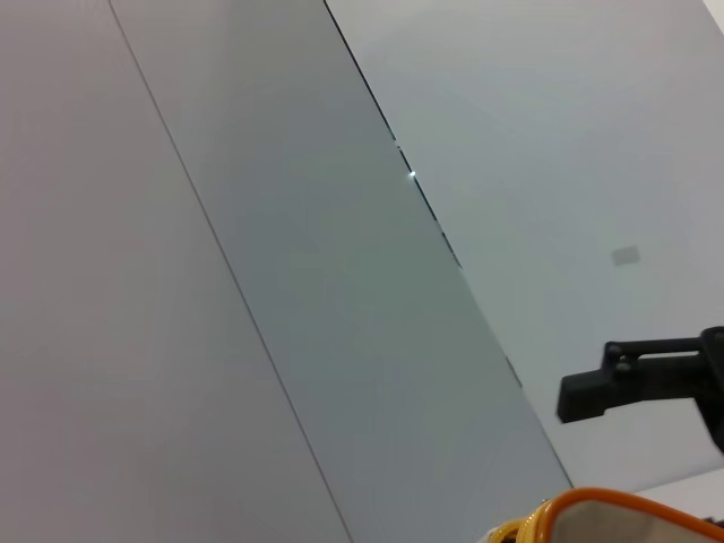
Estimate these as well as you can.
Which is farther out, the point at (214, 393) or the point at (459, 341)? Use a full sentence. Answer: Of the point at (214, 393) and the point at (459, 341), the camera is farther from the point at (459, 341).
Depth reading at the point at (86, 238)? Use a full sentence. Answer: From the lens, the point at (86, 238) is about 63.2 cm away.
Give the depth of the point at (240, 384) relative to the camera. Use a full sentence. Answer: By my estimate, the point at (240, 384) is 67.2 cm from the camera.
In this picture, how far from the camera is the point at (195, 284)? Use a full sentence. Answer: In this image, the depth of the point at (195, 284) is roughly 68.5 cm.
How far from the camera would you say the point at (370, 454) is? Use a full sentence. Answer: The z-distance from the camera to the point at (370, 454) is 74.1 cm.
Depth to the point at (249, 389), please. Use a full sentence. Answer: The range from the camera to the point at (249, 389) is 67.9 cm.
